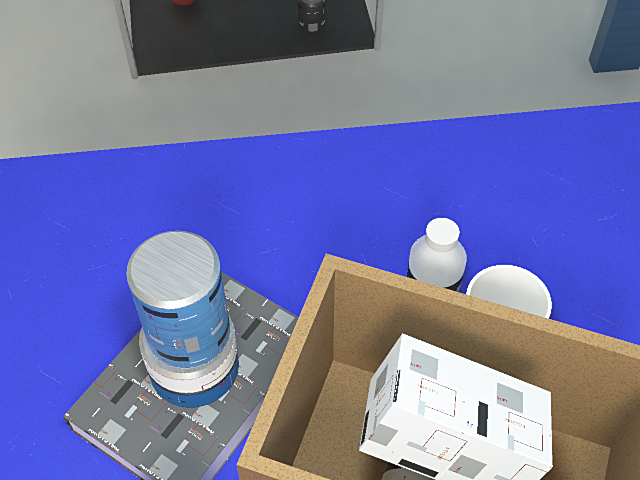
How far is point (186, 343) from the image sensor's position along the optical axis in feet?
2.52

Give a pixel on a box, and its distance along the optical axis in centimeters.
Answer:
(455, 417), 66.8 centimeters

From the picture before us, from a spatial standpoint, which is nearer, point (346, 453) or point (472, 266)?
point (346, 453)

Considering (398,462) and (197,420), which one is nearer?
(398,462)

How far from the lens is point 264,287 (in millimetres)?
976

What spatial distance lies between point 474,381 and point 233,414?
10.19 inches

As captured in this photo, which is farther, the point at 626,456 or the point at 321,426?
the point at 321,426

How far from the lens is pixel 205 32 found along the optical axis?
7.649ft

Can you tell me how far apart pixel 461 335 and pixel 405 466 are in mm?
147

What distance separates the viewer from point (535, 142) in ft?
3.57

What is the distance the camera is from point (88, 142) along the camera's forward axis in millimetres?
2141

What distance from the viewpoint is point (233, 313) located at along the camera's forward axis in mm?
920

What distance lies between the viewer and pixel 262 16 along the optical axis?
2.36 m

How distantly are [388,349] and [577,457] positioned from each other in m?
0.20

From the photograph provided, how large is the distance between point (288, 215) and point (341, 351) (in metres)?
0.19

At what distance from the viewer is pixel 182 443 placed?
0.84 meters

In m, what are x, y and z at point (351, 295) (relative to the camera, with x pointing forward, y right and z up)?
(0.812, 0.028, -0.048)

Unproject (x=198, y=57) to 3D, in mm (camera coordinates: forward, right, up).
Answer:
(2281, -298, 448)
